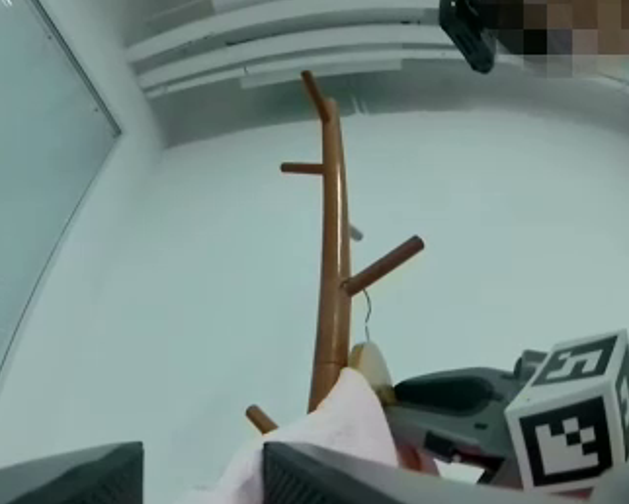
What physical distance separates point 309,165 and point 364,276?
0.206 meters

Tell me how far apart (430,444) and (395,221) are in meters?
0.825

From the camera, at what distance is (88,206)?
0.834 meters

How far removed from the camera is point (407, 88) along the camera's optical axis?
1.475 metres

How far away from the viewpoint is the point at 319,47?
1.188m

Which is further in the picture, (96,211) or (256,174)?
(256,174)

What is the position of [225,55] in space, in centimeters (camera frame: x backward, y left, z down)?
(-114.9, 31.4, -85.6)

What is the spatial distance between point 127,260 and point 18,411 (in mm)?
649

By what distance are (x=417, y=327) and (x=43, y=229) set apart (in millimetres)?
1109

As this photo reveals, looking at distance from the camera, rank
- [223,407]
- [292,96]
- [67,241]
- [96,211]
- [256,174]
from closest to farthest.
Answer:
[223,407] < [67,241] < [96,211] < [256,174] < [292,96]

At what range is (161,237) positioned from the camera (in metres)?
0.994

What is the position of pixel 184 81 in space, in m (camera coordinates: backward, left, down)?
(-1.196, 0.526, -0.808)

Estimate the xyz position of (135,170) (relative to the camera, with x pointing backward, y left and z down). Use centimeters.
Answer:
(-111.9, 74.3, -38.6)

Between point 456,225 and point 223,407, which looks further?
point 456,225

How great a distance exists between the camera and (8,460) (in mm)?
374

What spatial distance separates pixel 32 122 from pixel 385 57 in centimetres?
134.9

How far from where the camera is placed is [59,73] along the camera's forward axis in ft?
2.303

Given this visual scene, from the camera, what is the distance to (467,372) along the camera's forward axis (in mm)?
270

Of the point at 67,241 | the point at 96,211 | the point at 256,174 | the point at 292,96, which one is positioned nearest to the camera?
the point at 67,241

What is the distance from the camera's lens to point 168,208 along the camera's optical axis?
1085 millimetres

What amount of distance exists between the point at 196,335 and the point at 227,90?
1.405 m

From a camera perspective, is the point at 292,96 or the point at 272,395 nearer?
the point at 272,395

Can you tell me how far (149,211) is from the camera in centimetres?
107.9
